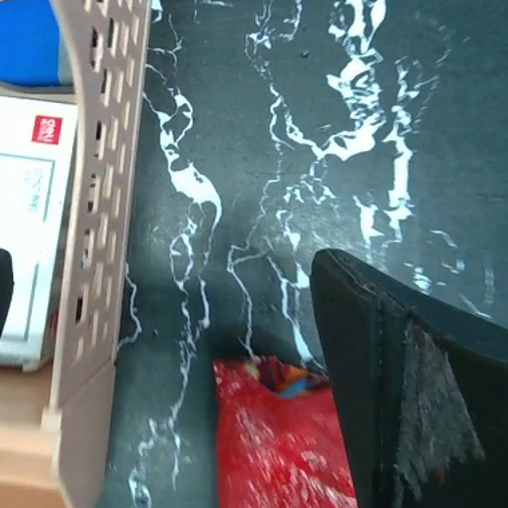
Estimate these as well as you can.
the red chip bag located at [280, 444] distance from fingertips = 115 mm
